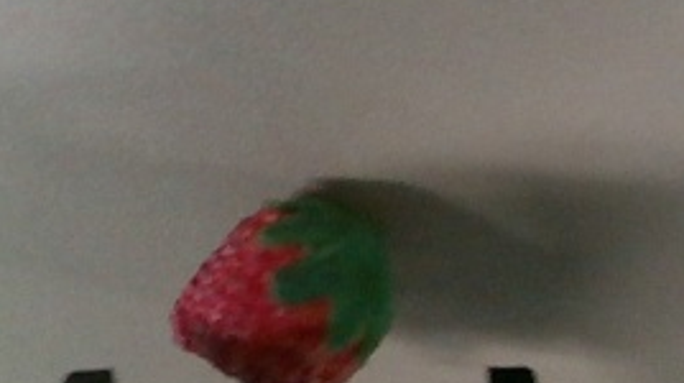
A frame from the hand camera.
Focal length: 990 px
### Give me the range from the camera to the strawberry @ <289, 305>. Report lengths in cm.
roughly 15.3 cm

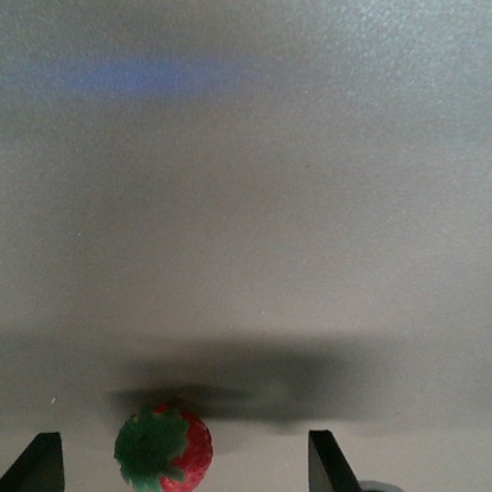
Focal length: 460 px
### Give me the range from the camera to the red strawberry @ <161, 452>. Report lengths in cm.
roughly 15.1 cm

